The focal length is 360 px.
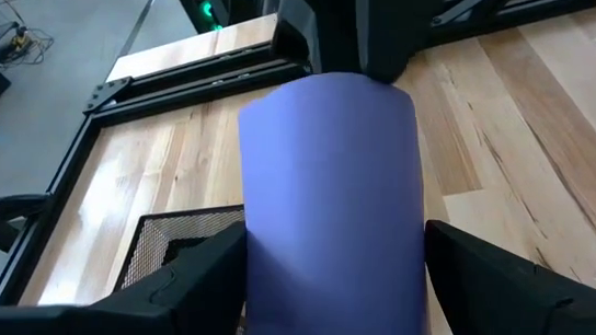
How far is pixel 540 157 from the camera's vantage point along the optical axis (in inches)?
10.98

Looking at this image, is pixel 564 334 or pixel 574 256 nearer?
pixel 564 334

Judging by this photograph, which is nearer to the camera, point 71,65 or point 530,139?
point 530,139

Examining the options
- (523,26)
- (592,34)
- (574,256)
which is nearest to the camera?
(574,256)

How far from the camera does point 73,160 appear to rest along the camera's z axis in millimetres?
455

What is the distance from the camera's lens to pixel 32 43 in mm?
3381

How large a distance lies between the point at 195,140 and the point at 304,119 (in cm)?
35.9

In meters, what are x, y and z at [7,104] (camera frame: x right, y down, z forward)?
(-2.166, -0.468, 2.725)

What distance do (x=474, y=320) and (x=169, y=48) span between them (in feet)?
2.012

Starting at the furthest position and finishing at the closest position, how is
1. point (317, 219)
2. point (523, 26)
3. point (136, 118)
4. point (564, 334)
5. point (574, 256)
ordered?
1. point (136, 118)
2. point (523, 26)
3. point (574, 256)
4. point (317, 219)
5. point (564, 334)

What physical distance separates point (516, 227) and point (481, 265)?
0.701ft

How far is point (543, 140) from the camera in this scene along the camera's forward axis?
0.942 feet

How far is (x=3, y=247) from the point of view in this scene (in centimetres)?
42.5

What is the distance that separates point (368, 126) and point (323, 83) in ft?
0.052

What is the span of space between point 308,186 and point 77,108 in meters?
2.742

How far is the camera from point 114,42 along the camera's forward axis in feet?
9.436

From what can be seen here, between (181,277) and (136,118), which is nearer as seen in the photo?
(181,277)

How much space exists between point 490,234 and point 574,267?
54 millimetres

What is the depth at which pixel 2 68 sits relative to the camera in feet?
10.540

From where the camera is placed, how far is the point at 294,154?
89mm

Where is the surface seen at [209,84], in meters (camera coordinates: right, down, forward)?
(-0.113, -0.106, 0.463)

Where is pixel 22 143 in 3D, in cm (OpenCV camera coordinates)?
(-174.3, -14.8, 230.4)

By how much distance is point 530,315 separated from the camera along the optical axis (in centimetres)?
6.1
